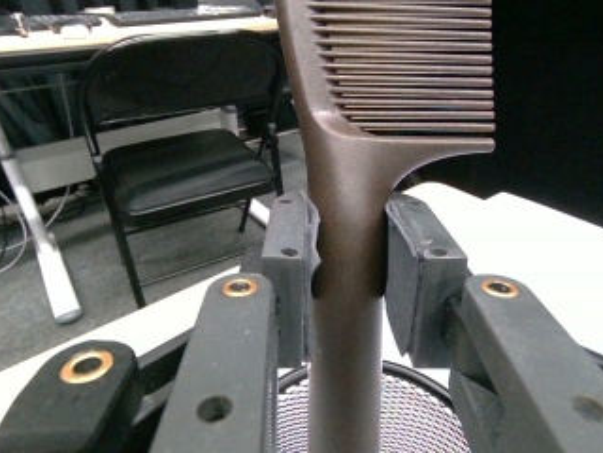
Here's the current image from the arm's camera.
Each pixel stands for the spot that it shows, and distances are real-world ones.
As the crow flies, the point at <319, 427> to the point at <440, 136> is 84 millimetres.
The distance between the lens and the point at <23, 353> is 1106 millimetres.
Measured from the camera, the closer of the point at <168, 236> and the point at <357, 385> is the point at <357, 385>.
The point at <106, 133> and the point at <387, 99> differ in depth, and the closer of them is the point at <387, 99>.
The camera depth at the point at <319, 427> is 113 millimetres.
